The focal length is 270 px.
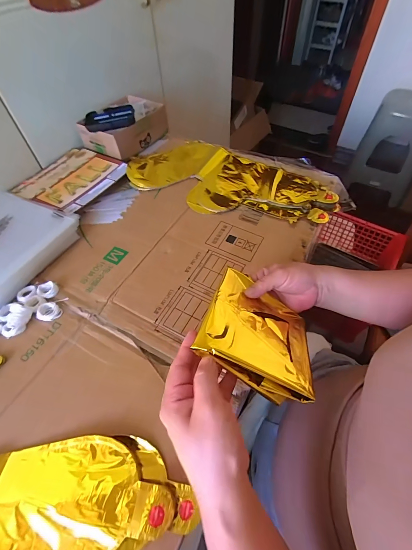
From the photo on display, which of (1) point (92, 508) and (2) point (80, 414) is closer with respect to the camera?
(1) point (92, 508)

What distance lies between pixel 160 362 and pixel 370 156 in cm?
201.2

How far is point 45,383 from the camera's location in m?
0.36

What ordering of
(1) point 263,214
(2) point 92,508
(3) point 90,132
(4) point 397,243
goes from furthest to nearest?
1. (4) point 397,243
2. (3) point 90,132
3. (1) point 263,214
4. (2) point 92,508

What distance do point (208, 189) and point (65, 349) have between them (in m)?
0.40

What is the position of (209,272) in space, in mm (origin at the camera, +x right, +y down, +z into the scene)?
(7, -5, 455)

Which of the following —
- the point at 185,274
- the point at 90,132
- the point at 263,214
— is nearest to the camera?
the point at 185,274

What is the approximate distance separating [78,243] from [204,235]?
0.23 meters

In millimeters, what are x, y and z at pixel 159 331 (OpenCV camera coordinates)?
(-66, 82, 396)

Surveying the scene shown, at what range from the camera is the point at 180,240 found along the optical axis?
0.50m

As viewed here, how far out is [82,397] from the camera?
35.1cm

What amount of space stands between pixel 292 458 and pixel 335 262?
0.55 m

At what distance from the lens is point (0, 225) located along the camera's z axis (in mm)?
506

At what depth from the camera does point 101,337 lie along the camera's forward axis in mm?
394

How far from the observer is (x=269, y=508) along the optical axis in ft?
1.19

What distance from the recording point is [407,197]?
1740 mm

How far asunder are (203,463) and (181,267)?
0.30 m

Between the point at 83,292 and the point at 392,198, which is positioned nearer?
the point at 83,292

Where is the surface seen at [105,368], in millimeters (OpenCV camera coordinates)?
(-134, 126, 371)

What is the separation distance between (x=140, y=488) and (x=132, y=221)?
0.41 meters

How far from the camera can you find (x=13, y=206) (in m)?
0.53

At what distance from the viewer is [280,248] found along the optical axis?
0.48 meters

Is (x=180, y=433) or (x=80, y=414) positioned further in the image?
(x=80, y=414)
